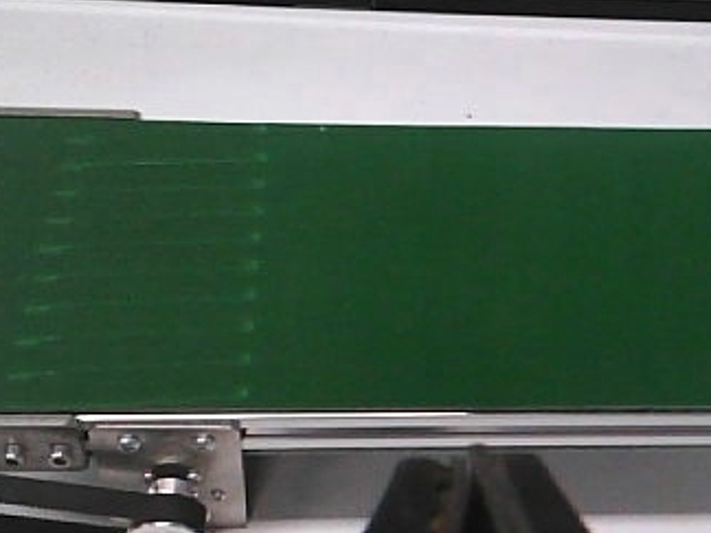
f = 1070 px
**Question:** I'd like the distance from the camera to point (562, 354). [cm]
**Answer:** 37.9 cm

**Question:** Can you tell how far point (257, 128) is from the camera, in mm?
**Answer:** 460 mm

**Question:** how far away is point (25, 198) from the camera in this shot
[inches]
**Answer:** 17.0 in

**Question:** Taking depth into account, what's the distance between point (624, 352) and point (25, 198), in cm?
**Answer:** 23.5 cm

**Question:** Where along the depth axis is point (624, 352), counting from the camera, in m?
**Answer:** 0.379 m

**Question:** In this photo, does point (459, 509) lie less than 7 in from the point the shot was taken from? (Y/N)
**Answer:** Y

